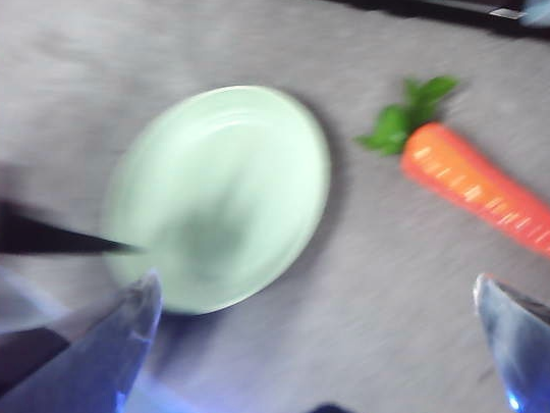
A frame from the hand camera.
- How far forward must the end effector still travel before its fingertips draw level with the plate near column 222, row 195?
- 26.2 cm
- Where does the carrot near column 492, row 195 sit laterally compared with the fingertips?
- right 11.5 cm
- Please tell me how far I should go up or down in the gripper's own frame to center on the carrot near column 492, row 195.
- down 3.7 cm
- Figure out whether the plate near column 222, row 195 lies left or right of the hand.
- left
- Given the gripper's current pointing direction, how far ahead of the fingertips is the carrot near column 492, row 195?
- 17.2 cm
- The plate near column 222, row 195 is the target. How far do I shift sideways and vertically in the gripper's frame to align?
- left 8.7 cm, down 7.1 cm
